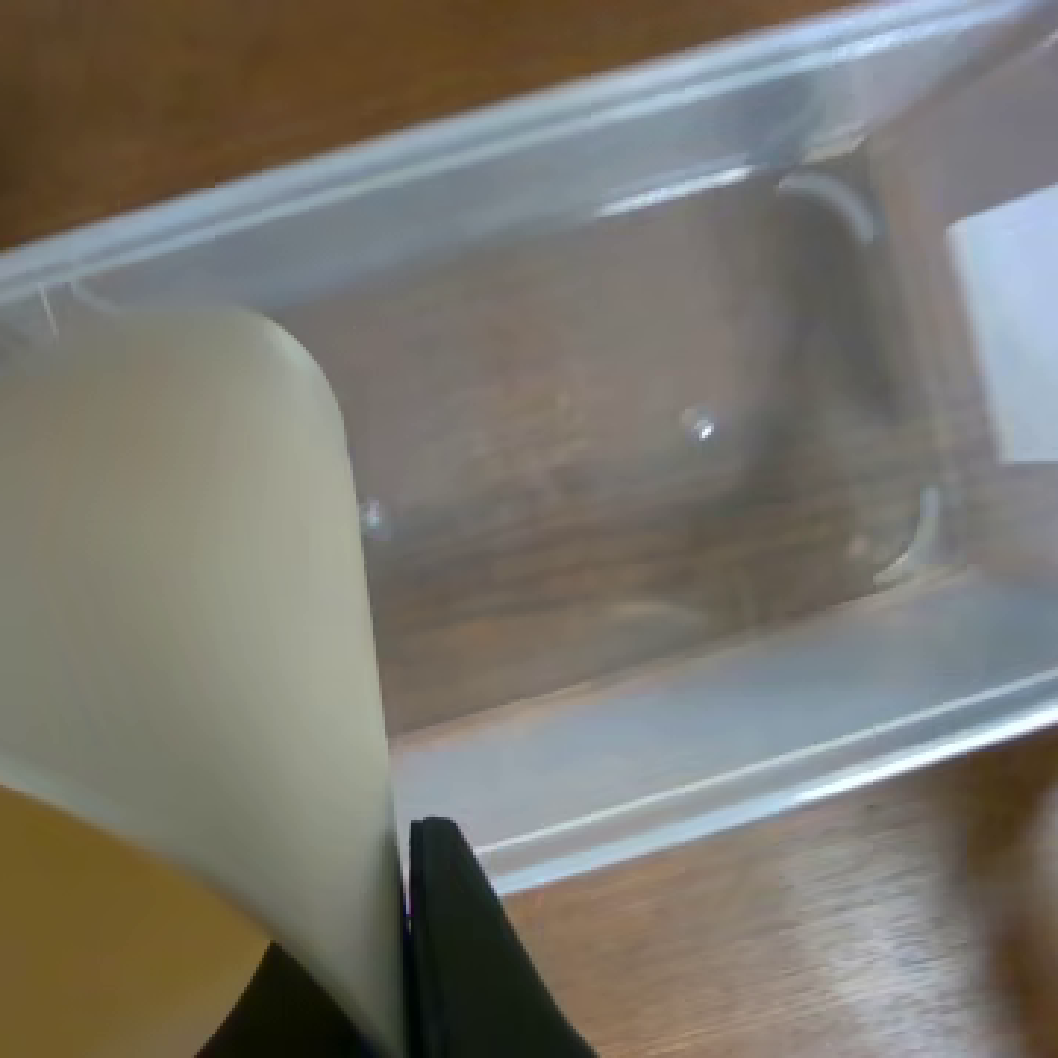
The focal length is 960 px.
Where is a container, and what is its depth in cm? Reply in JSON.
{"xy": [745, 336], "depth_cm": 33.5}
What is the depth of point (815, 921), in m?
0.353
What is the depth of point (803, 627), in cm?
34.0
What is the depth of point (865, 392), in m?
0.338
